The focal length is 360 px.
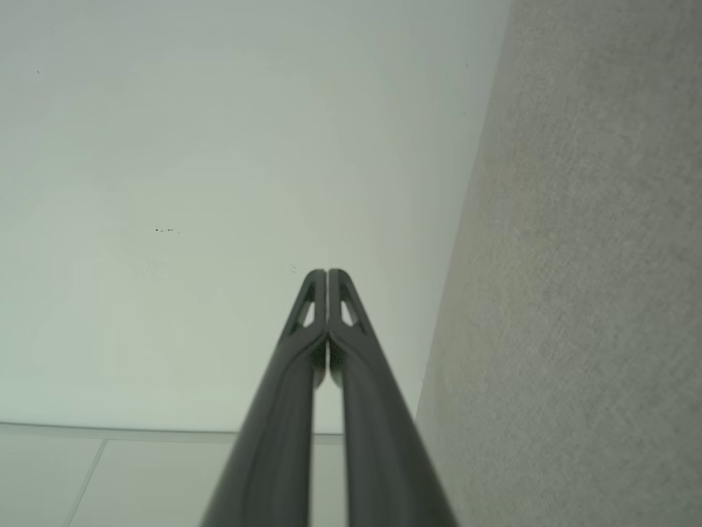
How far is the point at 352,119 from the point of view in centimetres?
51.0

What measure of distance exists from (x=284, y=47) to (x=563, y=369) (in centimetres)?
47.8

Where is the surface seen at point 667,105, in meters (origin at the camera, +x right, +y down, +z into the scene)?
(0.131, -0.066, 0.151)

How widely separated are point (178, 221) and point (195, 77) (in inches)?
8.61

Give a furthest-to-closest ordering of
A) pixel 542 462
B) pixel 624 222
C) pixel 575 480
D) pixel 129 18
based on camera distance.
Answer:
pixel 129 18, pixel 542 462, pixel 575 480, pixel 624 222

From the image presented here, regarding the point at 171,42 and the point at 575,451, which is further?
the point at 171,42

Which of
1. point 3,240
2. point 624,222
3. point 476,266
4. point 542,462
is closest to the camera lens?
point 624,222

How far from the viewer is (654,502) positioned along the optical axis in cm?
15.7

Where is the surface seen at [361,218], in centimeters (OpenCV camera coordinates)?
(1.6, -7.3, 57.9)

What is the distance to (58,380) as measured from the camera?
69.3 cm

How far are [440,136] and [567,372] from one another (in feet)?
1.318

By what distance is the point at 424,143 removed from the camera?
53.1cm

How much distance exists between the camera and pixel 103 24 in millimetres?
431

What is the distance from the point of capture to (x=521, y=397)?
10.20 inches

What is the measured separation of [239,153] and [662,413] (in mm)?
523

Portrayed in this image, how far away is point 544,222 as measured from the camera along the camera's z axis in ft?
0.764

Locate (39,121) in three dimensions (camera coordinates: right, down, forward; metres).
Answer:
(-0.454, -0.207, 0.472)

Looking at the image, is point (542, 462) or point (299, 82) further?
point (299, 82)

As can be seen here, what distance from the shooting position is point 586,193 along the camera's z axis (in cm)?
19.7

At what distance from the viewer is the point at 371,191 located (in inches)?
22.03

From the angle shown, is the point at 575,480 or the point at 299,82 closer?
the point at 575,480

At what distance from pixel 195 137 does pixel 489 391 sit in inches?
19.34

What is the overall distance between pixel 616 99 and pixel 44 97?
65.0 centimetres
